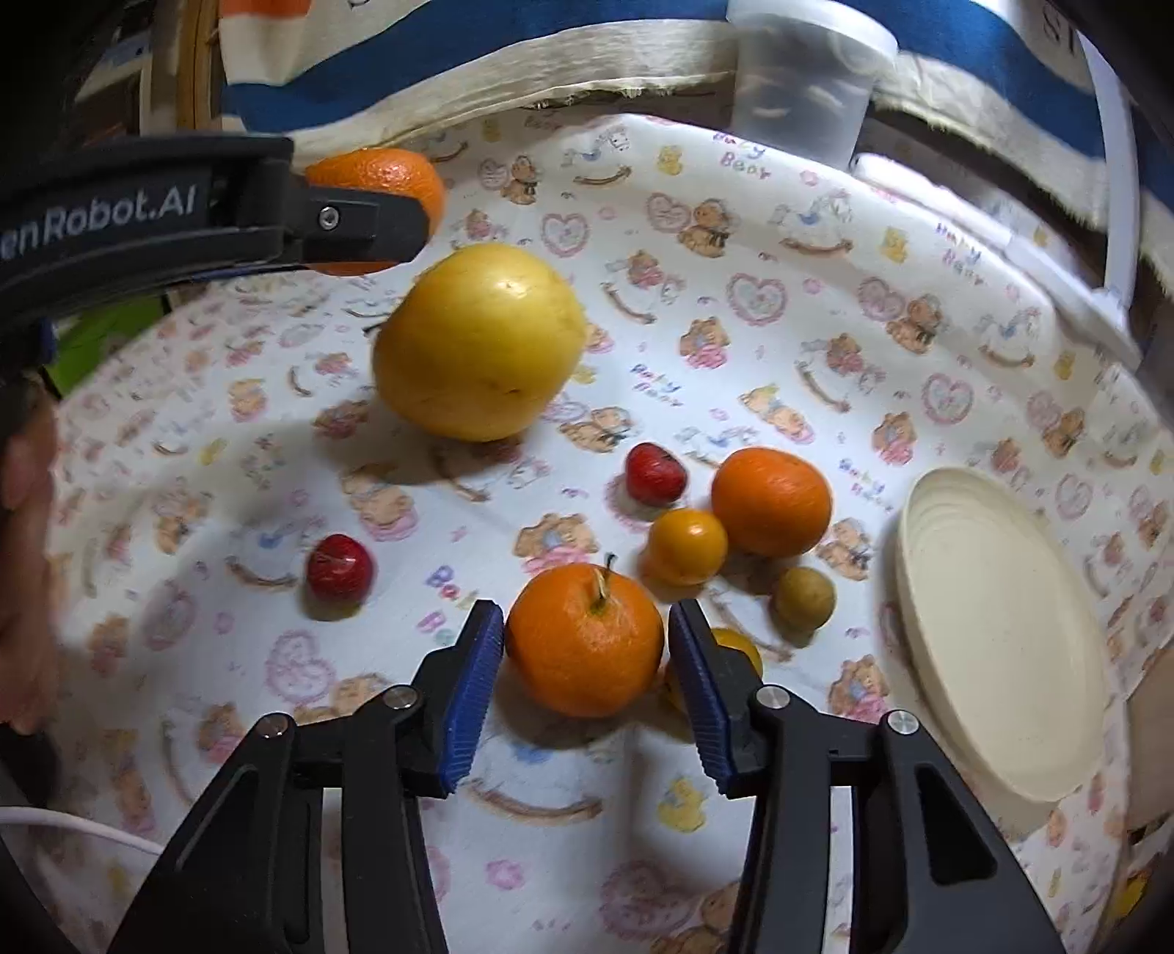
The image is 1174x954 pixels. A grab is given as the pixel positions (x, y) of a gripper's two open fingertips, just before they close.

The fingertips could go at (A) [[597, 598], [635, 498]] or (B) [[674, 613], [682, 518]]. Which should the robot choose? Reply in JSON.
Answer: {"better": "B", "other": "slips"}

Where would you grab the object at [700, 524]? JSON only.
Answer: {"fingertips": [[621, 530], [734, 595]]}

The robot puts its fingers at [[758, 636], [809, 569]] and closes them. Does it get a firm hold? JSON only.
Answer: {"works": true}

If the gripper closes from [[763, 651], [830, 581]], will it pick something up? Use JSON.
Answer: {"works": true}

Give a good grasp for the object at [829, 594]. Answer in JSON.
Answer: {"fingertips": [[745, 576], [845, 627]]}

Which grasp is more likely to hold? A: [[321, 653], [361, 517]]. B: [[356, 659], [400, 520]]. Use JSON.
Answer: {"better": "A", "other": "slips"}

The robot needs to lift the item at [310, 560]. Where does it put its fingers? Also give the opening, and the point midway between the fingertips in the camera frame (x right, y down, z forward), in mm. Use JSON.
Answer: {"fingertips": [[294, 613], [398, 545]], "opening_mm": 47, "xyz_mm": [-86, 30, 142]}

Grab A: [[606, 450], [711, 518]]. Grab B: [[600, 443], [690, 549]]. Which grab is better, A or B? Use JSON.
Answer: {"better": "A", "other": "blocked"}

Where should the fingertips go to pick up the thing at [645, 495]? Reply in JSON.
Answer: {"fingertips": [[597, 481], [700, 498]]}

